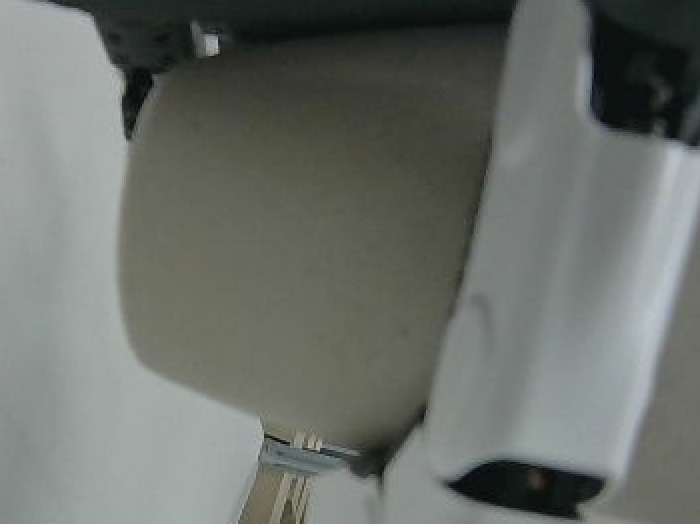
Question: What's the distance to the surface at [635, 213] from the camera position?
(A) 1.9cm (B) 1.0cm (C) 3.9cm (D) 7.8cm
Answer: D

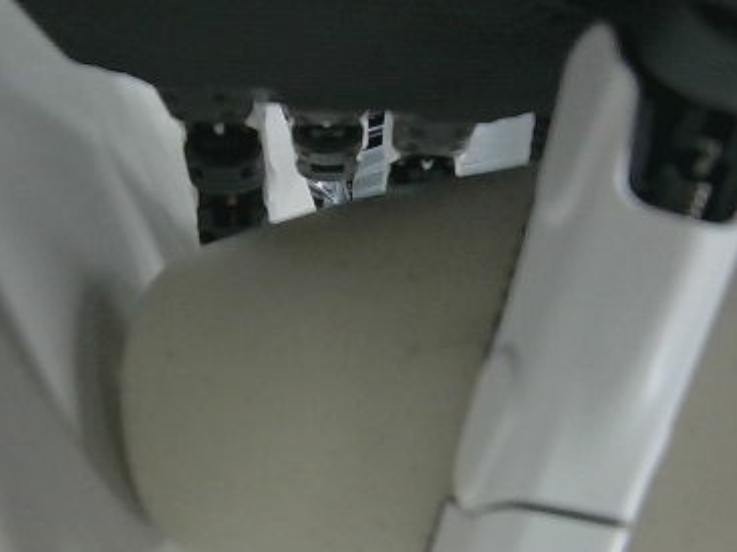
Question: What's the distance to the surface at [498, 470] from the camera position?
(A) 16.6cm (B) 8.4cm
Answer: B

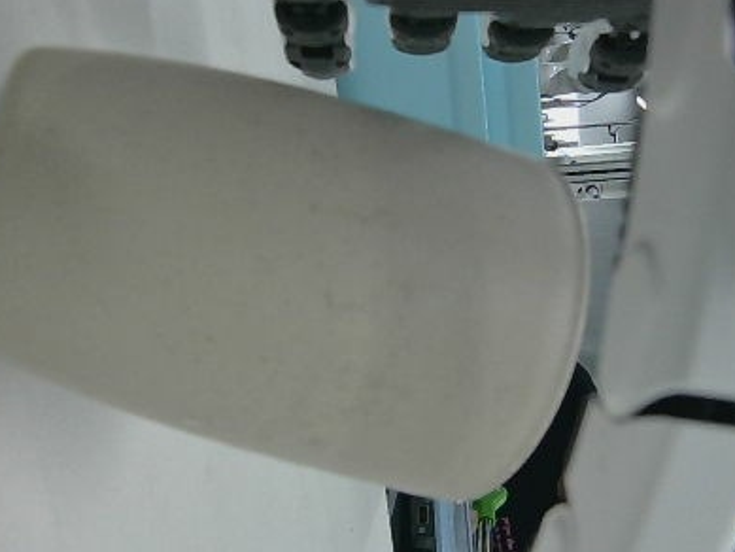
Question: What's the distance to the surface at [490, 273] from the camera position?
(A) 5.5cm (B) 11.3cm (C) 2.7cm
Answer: B

